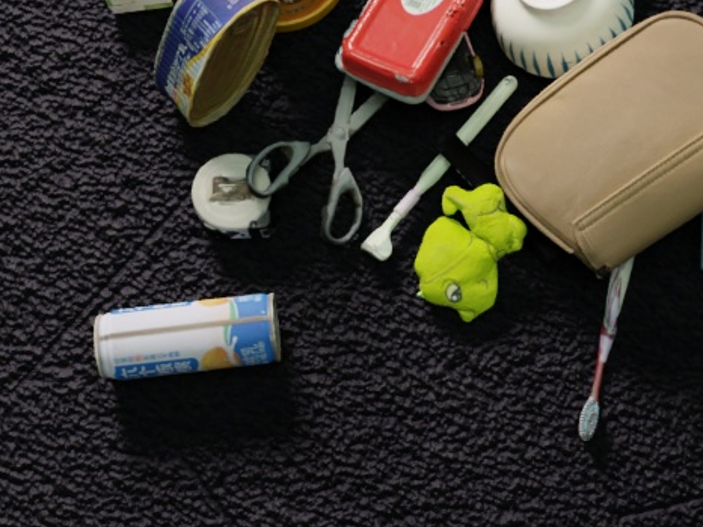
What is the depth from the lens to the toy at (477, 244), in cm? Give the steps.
Edge pixels: (497, 185), (437, 306)
True size across the view ≈ 10.6 cm
Apparent size = √((497 − 437)² + (306 − 185)²) = 135 px
Focal length ≈ 1380 px
Distance from the camera = focal length × true size ÷ apparent size = 1380 × 10.6 ÷ 135 = 108.4 cm
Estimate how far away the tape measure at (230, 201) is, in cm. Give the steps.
Edge pixels: (230, 153), (230, 237)
True size across the view ≈ 6.6 cm
Apparent size = 237 − 153 = 84 px
Distance from the camera = focal length × true size ÷ apparent size = 1380 × 6.6 ÷ 84 = 108.4 cm
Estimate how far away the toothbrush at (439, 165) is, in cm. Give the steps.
Edge pixels: (514, 76), (370, 255)
True size across the view ≈ 18.5 cm
Apparent size = √((514 − 370)² + (255 − 76)²) = 230 px
Distance from the camera = focal length × true size ÷ apparent size = 1380 × 18.5 ÷ 230 = 111.0 cm
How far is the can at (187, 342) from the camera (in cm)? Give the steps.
Edge pixels: (93, 347), (278, 326)
True size across the view ≈ 14.1 cm
Apparent size = √((278 − 93)² + (347 − 326)²) = 186 px
Distance from the camera = focal length × true size ÷ apparent size = 1380 × 14.1 ÷ 186 = 104.6 cm
